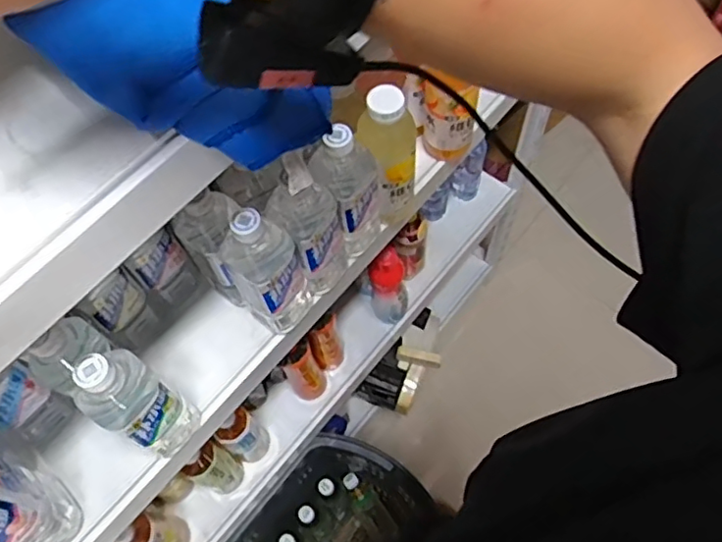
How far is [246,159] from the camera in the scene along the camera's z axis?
385mm

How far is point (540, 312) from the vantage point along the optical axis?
4.427 ft

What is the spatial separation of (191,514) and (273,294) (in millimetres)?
612

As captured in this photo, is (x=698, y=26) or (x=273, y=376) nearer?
(x=698, y=26)

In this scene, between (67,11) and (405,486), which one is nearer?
(67,11)

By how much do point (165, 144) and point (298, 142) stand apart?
0.087 m

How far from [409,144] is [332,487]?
84.0 cm

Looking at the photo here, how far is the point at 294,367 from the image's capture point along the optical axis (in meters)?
0.994

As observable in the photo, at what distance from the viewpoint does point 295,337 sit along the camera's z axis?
75.0 cm

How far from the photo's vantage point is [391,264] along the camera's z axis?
3.268 ft

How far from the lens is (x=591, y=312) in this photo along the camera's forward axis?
125.4 centimetres

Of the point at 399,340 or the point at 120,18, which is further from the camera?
the point at 399,340

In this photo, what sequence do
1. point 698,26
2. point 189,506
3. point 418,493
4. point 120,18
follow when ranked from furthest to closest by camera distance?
point 418,493 > point 189,506 > point 120,18 > point 698,26

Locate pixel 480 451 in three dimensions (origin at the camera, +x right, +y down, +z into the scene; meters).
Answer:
(0.324, 0.489, 1.628)

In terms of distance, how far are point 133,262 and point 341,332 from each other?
23.72 inches

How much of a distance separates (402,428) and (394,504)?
1.221 ft

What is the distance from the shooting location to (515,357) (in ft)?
4.773

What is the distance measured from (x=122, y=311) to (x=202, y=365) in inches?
4.48

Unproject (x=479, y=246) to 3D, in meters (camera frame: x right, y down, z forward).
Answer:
(0.336, -0.068, 1.702)

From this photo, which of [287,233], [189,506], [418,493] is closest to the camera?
[287,233]

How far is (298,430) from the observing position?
1116mm

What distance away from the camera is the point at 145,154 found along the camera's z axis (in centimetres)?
38.9

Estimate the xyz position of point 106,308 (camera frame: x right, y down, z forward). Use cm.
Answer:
(-26.6, 3.9, 62.6)
